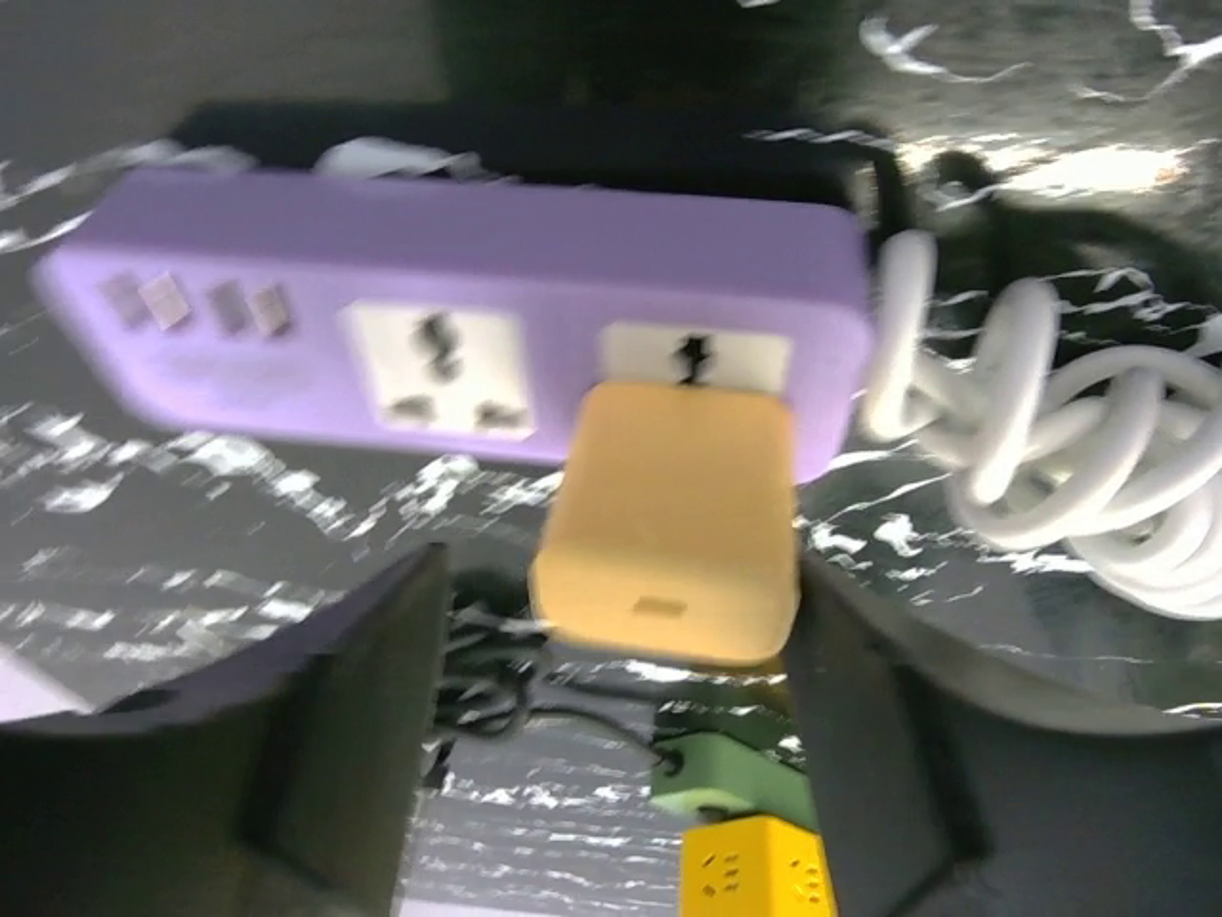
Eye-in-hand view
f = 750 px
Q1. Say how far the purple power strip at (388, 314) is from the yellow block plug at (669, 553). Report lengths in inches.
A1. ~2.8 in.

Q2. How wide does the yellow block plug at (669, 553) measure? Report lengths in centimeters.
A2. ~4.0 cm.

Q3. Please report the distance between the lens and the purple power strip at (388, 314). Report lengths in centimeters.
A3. ~14.3 cm.

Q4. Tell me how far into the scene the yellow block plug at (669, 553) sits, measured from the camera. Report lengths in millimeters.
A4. ~121 mm.

